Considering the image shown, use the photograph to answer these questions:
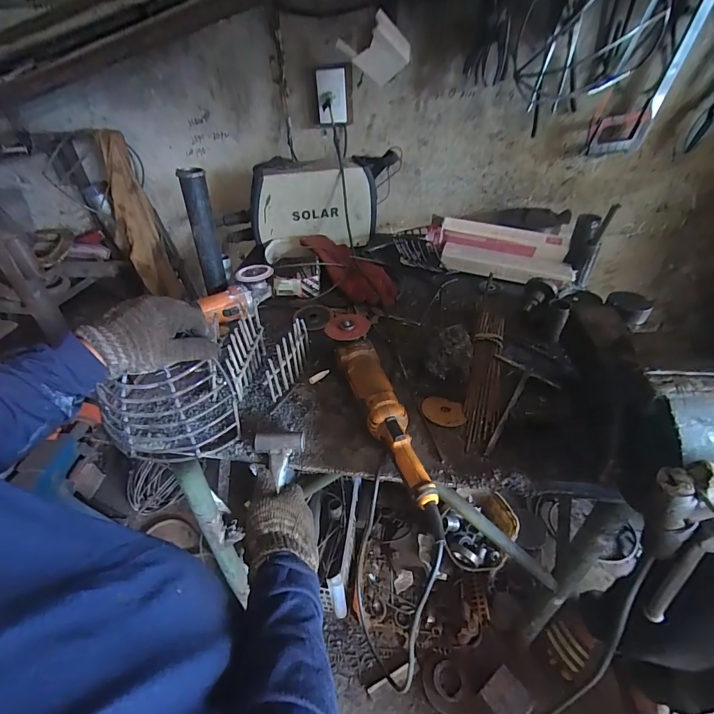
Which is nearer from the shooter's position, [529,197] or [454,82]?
[454,82]

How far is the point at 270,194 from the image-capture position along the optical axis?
3.178 ft

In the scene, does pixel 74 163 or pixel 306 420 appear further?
pixel 74 163

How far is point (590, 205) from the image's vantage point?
113.9cm

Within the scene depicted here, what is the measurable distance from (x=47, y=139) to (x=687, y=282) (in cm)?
199.2

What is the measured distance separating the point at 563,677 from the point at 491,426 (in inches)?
35.94

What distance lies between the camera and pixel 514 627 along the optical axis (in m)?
1.060

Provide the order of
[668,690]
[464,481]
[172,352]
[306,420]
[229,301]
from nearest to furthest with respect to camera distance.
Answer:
1. [172,352]
2. [464,481]
3. [306,420]
4. [229,301]
5. [668,690]

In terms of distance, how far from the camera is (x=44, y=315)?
1.096 metres

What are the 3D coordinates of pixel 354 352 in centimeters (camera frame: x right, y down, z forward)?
(-0.4, -0.7, 64.8)

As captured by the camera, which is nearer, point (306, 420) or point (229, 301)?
point (306, 420)

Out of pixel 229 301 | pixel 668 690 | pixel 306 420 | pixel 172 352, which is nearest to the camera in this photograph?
pixel 172 352

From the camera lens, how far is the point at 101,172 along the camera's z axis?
1166 mm

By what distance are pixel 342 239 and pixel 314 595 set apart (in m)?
0.927

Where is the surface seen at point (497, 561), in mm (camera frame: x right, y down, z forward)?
(396, 581, 1060)

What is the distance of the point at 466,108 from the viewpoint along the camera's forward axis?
101.6cm

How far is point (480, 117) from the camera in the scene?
3.422 ft

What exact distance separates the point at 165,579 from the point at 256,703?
115mm

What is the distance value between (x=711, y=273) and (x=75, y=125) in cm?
198.2

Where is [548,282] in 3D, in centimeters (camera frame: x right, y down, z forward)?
(42.5, -16.3, 85.2)

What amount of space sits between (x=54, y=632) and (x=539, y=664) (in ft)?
4.110

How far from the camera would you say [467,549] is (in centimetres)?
105.5

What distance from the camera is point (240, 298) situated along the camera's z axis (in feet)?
2.647
